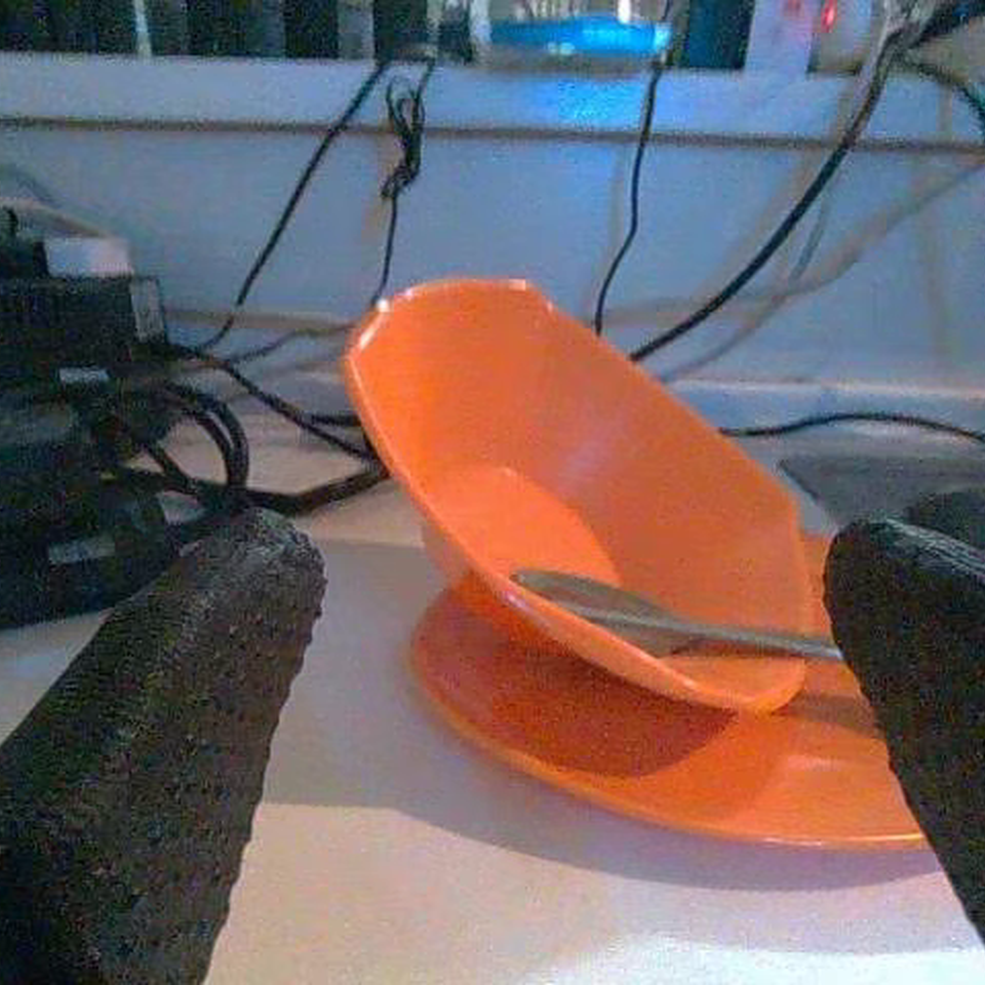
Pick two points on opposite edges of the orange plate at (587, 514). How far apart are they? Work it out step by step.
True size ≈ 17.7 cm
Opposite edges: (358, 331), (802, 686)
Apparent size = sqrt((802 - 358)^2 + (686 - 331)^2) = 568 px
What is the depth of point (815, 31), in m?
0.550
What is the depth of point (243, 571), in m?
0.084
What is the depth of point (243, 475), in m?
0.424
